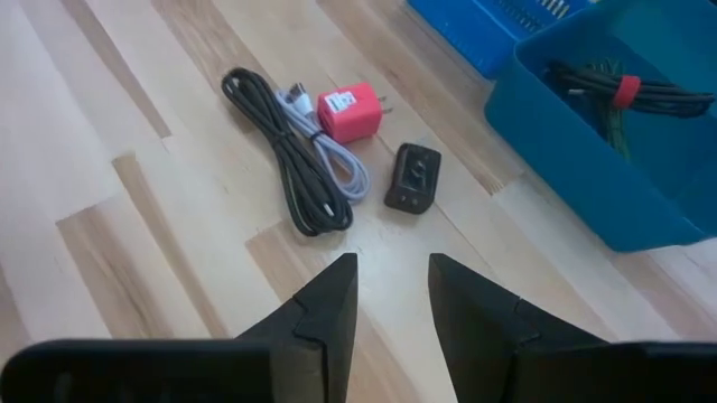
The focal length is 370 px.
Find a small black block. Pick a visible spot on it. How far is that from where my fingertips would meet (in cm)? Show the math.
Where the fingertips would meet: pixel (395, 266), depth: about 10.9 cm
Small black block: pixel (411, 177), depth: about 24.7 cm
Ahead = object depth - fingertip depth = 24.7 - 10.9 = 13.8 cm
Right of the fingertips: about 2.4 cm
Down from the fingertips: about -3.7 cm
Straight-line distance = sqrt(ahead^2 + right^2 + down^2) = sqrt(13.8^2 + 2.4^2 + (-3.7)^2) = 14.5 cm
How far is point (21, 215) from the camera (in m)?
0.223
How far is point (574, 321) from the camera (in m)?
0.257
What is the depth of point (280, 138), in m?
0.255
